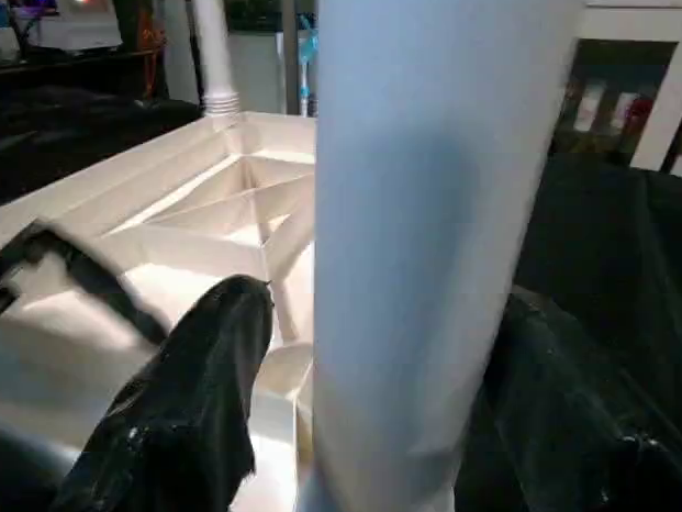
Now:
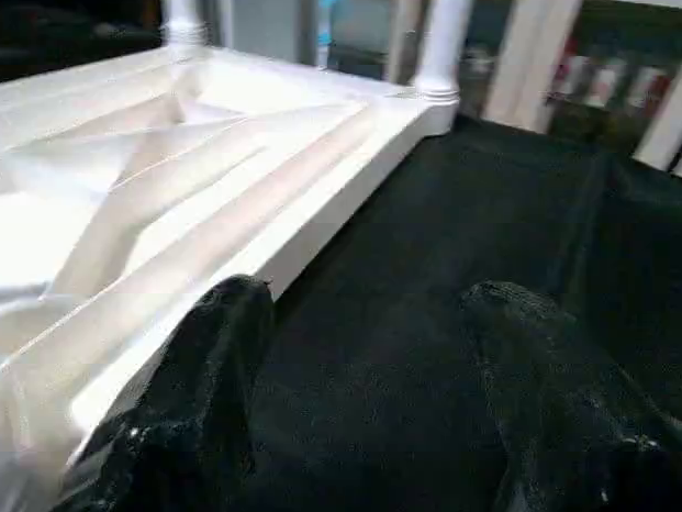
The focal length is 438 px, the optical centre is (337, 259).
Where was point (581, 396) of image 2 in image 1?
on the gripper
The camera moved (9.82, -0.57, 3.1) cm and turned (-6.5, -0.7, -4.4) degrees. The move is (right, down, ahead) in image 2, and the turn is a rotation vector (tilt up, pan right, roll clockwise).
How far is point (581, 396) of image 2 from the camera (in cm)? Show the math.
In image 1: it moves with the camera, so can't triangulate
Depth by eye ~ 6.8 cm
